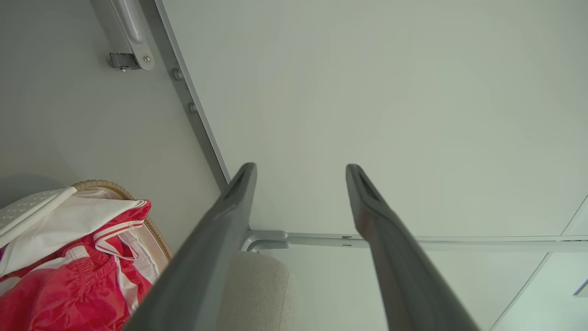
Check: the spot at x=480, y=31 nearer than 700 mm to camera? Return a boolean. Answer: true
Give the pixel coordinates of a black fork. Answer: no black fork in this image
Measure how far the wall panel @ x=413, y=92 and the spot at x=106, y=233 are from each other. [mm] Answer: 691 mm
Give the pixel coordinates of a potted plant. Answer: potted plant not found
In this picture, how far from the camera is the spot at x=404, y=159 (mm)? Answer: 660 mm
